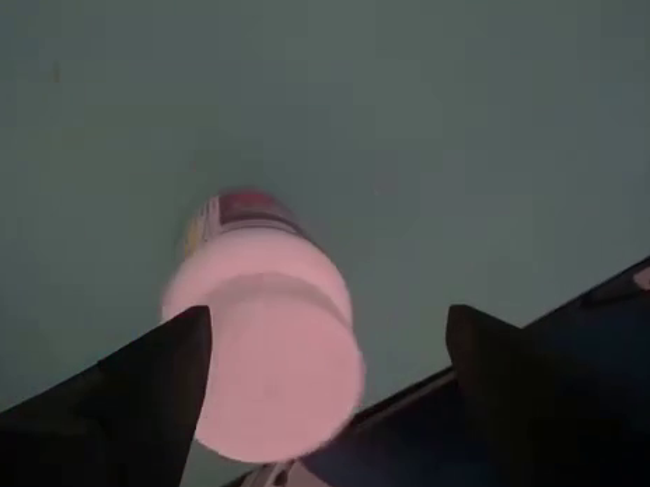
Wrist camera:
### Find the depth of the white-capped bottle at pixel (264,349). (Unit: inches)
4.7 in

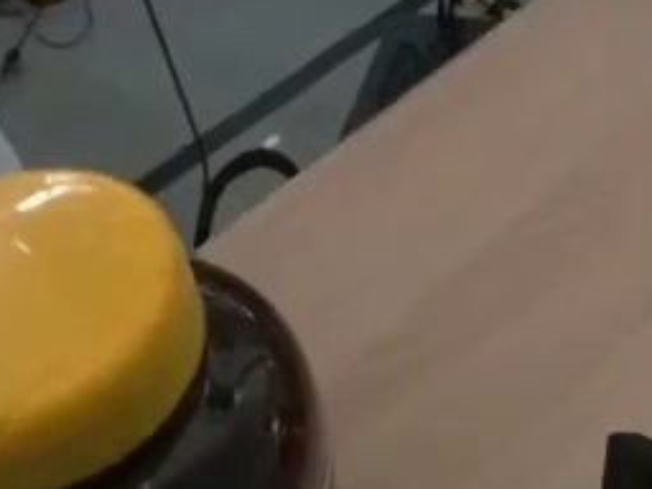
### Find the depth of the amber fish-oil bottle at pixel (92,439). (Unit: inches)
3.9 in

